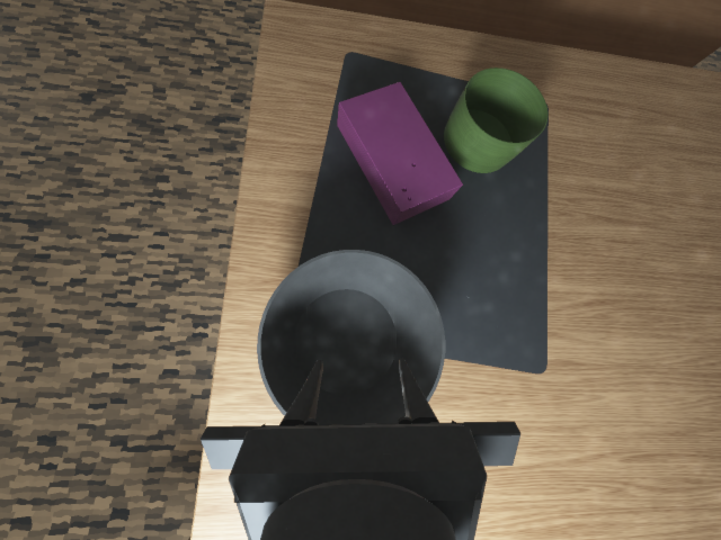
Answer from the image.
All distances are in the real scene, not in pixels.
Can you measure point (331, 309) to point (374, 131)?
23.7 centimeters
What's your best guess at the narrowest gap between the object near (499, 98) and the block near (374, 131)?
3.7 centimeters
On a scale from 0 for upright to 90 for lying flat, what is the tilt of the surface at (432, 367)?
3°
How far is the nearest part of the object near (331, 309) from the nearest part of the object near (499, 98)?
21.4 centimeters
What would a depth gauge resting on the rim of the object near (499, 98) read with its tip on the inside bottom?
7.1 centimeters
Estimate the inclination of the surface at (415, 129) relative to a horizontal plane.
0°
